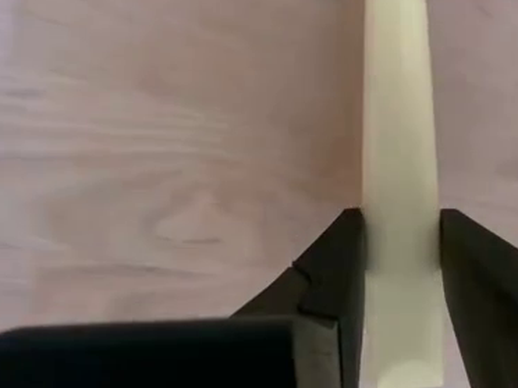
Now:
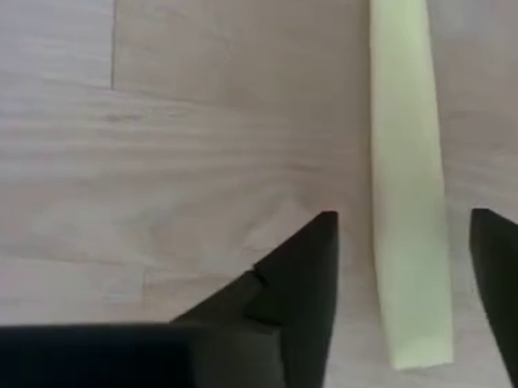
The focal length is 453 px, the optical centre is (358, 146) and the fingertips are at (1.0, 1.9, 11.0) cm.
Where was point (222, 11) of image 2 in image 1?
out of view
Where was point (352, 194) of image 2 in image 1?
[274, 190]
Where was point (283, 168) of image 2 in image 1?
[196, 160]
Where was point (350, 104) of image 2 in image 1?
[269, 100]
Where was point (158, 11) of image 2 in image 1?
out of view
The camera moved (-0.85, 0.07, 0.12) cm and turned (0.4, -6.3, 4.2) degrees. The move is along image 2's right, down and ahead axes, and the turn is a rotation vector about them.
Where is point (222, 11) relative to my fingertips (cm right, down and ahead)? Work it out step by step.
Match in image 1: out of view, so can't triangulate
Depth ≈ 10.2 cm
Right of the camera = (x - centre x) × depth / focal length = (222 - 358) × 10.2 / 453 = -3.1 cm
Down from the camera = (y - centre y) × depth / focal length = (11 - 146) × 10.2 / 453 = -3.0 cm
From the fingertips = (right, down, depth) - fingertips = (-3.1, -3.0, 10.2) - (1.0, 1.9, 11.0) = (-4.1, -4.9, -0.8) cm
Between the fingers? no
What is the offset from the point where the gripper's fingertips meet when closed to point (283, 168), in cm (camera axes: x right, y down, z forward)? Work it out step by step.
Match in image 1: (196, 160)
Lens distortion: small
Corrected for the turn = (196, 160) rotated by (-0.4, 6.3, -4.2) degrees = (252, 172)
Shift in x = 252 - 283 = -31 px
Pixels from centre = 252 - 358 = -106 px
Depth = (focal length × move right - pixels from centre × move ahead) / shift = (453 × (-0.85) - (-106) × 0.12) / (-31) = (-385.05 - (-12.72)) / (-31) = -372.33 / (-31) = 12.0 cm
Right of the camera = (x - centre x) × depth / focal length = (283 - 358) × 12.0 / 453 = -2.0 cm
Down from the camera = (y - centre y) × depth / focal length = (168 - 146) × 12.0 / 453 = 0.6 cm
From the fingertips = (right, down, depth) - fingertips = (-2.0, 0.6, 12.0) - (1.0, 1.9, 11.0) = (-3.0, -1.3, 1.0) cm
Between the fingers? maybe
